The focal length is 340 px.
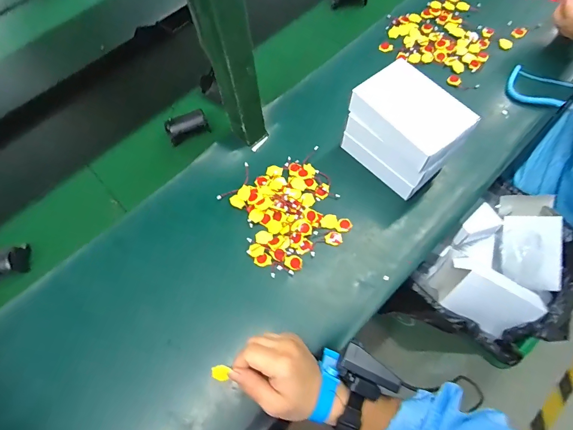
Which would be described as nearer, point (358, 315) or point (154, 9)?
point (358, 315)

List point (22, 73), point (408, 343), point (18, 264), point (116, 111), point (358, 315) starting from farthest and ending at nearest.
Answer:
point (408, 343) → point (22, 73) → point (116, 111) → point (18, 264) → point (358, 315)

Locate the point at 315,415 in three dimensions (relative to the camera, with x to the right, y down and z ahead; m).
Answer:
(0.032, 0.221, 0.377)

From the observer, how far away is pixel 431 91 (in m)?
0.455

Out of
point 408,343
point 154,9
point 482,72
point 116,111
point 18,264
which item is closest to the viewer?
point 18,264

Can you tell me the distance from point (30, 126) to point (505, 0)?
966mm

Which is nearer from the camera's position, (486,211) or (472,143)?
(472,143)

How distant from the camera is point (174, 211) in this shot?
1.710 ft

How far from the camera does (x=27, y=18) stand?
2.539 feet

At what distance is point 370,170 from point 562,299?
16.52 inches

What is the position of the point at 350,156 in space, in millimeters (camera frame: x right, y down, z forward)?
(104, -96, 557)

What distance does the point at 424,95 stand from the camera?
0.453 metres

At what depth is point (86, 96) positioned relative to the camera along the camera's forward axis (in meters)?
0.666

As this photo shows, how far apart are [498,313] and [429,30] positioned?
55.0cm

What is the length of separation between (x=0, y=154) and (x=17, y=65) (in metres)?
0.309

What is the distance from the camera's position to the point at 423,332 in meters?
1.050

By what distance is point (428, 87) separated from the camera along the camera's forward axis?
0.458 m

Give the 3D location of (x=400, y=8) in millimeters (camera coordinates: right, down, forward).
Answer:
(229, -415, 689)

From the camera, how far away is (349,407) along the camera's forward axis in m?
0.385

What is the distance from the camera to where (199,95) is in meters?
0.647

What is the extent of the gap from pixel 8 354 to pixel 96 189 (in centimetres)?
26.4

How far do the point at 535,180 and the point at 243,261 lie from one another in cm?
70.3

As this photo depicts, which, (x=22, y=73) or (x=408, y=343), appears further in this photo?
(x=408, y=343)
